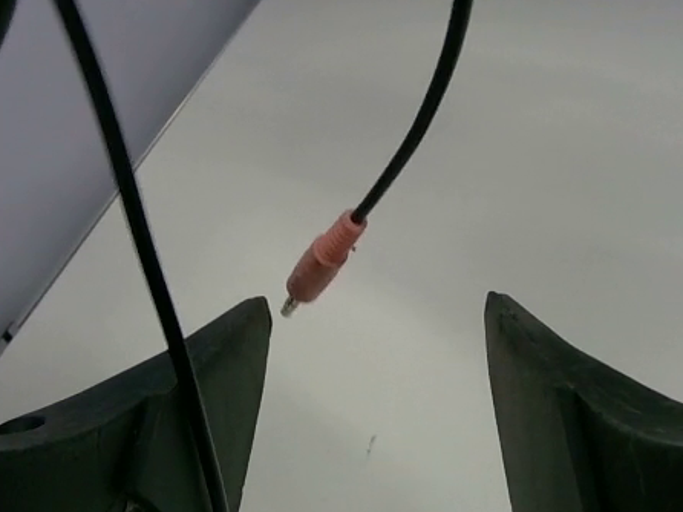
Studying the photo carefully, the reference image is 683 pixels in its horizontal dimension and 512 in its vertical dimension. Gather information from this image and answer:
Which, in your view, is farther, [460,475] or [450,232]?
[450,232]

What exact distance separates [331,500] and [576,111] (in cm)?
29.7

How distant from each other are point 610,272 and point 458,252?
100mm

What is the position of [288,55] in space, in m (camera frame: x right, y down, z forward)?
(-0.055, -0.208, 0.631)

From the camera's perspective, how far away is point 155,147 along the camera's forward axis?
683mm

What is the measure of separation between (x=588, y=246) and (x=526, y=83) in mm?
151

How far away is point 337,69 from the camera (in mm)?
573

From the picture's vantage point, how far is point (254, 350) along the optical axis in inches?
5.43

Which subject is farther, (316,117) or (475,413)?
(316,117)

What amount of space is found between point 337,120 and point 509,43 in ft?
0.526

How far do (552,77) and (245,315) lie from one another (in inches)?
14.49

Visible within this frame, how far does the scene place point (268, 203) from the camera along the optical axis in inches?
20.84

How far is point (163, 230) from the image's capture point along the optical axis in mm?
596

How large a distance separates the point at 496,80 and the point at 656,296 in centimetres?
21.7

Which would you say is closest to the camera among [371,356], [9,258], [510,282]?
[510,282]

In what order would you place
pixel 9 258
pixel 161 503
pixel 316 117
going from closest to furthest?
pixel 161 503 < pixel 316 117 < pixel 9 258

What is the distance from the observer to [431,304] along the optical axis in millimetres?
390

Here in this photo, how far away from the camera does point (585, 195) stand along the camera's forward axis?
0.365 metres

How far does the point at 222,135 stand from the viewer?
622mm

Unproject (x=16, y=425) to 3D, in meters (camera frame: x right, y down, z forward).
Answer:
(-0.041, 0.021, 0.081)

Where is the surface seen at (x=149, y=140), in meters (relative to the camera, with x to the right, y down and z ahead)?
(-0.227, -0.138, 0.736)

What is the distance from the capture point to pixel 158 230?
0.601 metres
